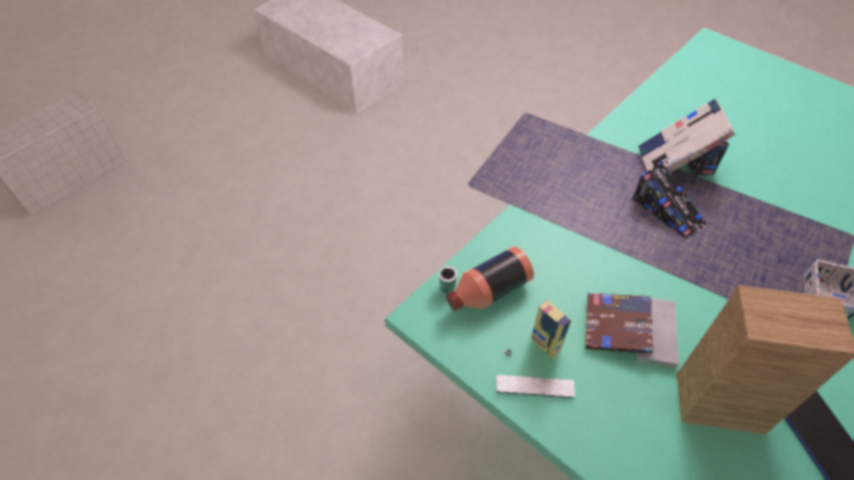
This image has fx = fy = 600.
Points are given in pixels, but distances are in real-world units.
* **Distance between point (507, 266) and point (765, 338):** 39.1 centimeters
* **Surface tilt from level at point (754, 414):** 90°
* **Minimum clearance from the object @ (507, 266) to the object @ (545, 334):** 7.2 centimeters
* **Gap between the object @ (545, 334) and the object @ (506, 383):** 3.8 centimeters
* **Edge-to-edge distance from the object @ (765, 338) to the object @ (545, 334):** 17.6 centimeters
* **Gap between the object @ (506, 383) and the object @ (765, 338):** 15.4 centimeters
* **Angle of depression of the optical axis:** 51°
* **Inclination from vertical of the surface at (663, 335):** 90°
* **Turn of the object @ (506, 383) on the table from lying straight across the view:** 5°
